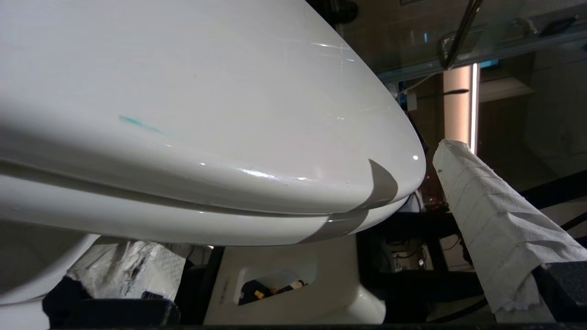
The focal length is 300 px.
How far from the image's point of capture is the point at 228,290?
436 millimetres

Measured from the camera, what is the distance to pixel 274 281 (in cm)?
44.6

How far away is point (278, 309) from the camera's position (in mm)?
368
